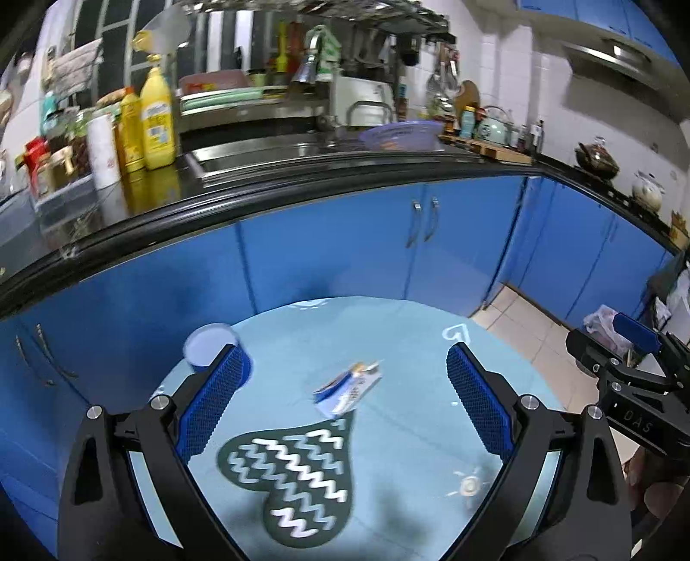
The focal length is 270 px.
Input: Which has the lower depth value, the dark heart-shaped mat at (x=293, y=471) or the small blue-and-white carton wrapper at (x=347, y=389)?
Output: I'd say the dark heart-shaped mat.
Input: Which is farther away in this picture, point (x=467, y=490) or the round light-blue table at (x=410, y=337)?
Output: The round light-blue table at (x=410, y=337) is more distant.
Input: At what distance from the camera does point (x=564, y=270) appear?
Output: 109.2 centimeters.
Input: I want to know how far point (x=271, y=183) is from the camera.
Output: The camera is 32.7 centimeters from point (x=271, y=183).
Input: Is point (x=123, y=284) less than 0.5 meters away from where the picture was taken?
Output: Yes.
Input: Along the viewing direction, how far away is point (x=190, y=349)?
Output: Estimated at 26.7 centimeters.
